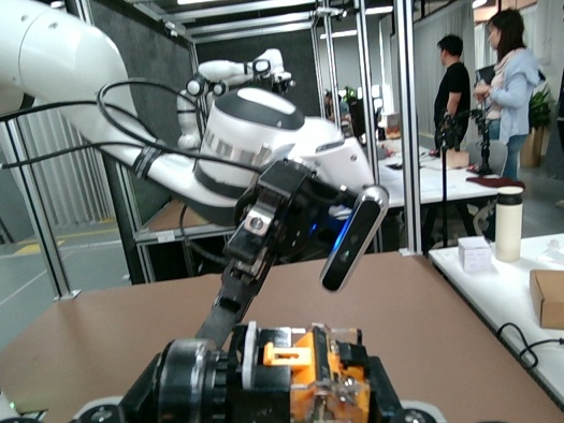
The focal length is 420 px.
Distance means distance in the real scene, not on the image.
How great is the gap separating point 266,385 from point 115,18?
8.291 ft

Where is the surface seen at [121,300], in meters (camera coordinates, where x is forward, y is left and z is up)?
(1.286, 0.490, -0.273)

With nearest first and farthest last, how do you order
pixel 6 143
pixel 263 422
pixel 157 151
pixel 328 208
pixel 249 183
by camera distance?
pixel 263 422
pixel 328 208
pixel 249 183
pixel 157 151
pixel 6 143

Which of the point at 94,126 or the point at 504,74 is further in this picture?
the point at 504,74

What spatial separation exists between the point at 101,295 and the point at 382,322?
0.899 metres

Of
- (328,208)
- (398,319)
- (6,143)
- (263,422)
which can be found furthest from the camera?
(6,143)

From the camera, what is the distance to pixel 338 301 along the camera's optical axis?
43.34 inches

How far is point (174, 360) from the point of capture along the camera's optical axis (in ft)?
0.423

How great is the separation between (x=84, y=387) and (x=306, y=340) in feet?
3.032

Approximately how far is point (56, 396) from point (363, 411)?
950 mm

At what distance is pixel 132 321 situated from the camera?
114.3cm

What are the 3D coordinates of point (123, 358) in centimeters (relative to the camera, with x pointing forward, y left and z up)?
(97.1, 37.0, -34.2)

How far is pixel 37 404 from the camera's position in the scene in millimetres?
851

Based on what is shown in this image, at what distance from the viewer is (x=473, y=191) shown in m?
2.061

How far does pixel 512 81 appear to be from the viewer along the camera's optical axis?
254.5cm

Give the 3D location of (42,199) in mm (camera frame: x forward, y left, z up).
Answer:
(1295, 731, 37)

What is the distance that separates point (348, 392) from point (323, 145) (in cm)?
31.7

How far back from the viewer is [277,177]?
35.7cm

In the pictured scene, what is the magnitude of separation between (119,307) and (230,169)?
0.958 m

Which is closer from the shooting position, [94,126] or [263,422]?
[263,422]

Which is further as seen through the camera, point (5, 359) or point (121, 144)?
point (5, 359)

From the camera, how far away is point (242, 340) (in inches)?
5.27

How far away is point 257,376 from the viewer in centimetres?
12.1
